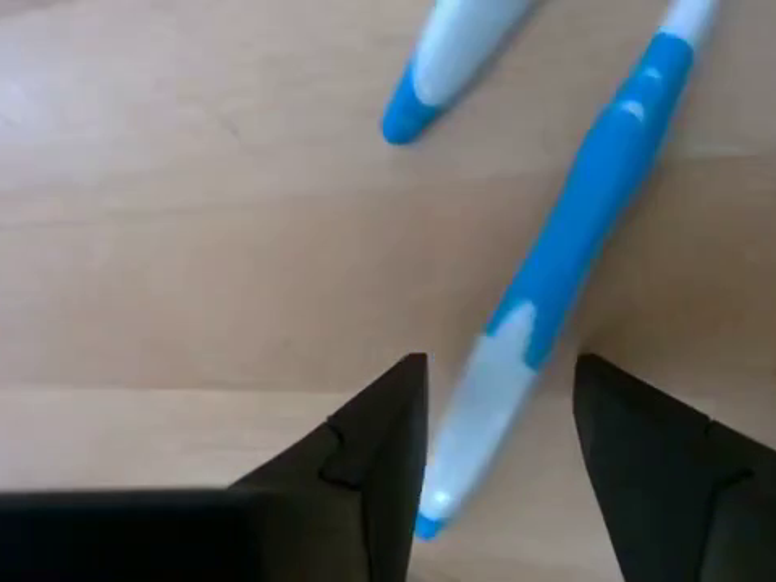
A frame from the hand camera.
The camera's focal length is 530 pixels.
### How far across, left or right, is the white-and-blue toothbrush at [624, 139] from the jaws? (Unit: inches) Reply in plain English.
0.7 inches right to line up with the white-and-blue toothbrush at [624, 139].

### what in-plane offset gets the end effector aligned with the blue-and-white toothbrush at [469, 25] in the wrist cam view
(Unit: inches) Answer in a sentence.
Correction is 0.3 inches left and 2.6 inches up.

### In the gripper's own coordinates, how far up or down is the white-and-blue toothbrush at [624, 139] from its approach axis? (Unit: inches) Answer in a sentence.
I'd say 1.9 inches up.

